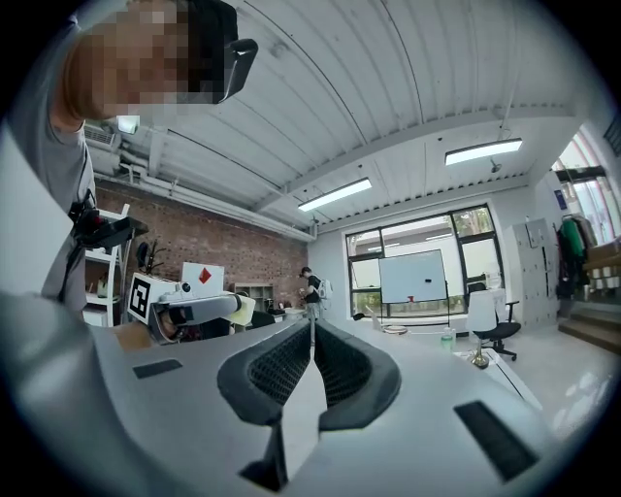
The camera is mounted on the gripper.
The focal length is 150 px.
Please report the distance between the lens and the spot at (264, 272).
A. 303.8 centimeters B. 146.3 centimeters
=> A
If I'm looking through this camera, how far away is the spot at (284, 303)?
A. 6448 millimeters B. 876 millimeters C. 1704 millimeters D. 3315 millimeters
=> D
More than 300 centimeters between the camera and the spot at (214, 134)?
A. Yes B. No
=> B
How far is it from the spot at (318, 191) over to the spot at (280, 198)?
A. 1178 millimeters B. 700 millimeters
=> B
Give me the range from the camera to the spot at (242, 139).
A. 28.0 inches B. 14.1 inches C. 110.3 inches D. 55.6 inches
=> D
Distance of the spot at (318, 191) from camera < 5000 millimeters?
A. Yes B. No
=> A
